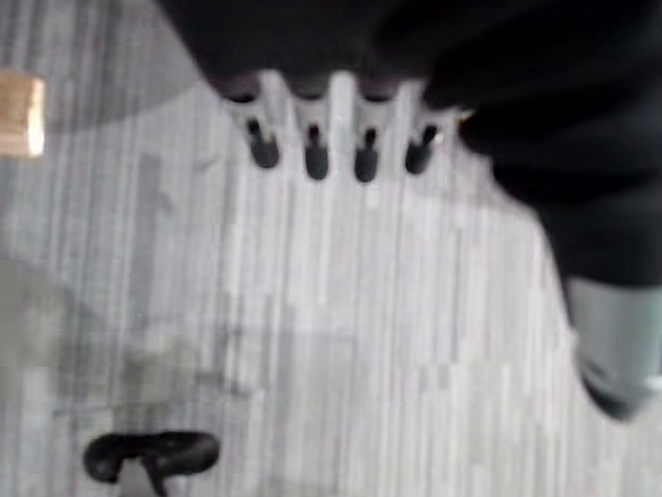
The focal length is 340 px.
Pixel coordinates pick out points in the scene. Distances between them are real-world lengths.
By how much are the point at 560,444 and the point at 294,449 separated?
949 millimetres

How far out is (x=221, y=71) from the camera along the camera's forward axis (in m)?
0.09

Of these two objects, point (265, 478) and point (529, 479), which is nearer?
point (265, 478)

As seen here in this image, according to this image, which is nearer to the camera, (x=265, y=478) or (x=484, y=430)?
(x=265, y=478)

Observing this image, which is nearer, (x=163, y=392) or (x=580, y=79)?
(x=580, y=79)

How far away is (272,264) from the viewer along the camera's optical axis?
0.60 m

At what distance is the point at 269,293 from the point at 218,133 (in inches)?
11.06

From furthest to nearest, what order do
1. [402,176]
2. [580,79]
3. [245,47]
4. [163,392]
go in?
[402,176]
[163,392]
[245,47]
[580,79]

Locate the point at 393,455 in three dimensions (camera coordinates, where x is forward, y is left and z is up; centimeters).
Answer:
(70.3, -13.4, -43.7)

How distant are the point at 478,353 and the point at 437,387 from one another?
0.16 meters

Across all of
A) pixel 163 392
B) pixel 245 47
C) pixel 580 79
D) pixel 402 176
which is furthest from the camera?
pixel 402 176

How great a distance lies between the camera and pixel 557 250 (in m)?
0.14

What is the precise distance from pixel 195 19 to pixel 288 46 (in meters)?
0.02

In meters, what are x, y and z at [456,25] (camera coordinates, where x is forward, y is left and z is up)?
(0.064, -0.024, 0.043)

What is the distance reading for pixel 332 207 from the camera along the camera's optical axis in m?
0.66

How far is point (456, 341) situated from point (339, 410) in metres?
0.35

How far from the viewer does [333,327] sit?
65.3cm

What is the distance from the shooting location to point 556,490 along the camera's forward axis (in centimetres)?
101.3

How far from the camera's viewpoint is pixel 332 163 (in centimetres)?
66.5

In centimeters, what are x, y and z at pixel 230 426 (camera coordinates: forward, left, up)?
(57.0, 16.7, -29.7)

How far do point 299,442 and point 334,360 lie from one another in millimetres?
156

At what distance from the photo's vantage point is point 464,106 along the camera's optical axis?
83 millimetres

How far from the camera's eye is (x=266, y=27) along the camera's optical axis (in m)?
0.08
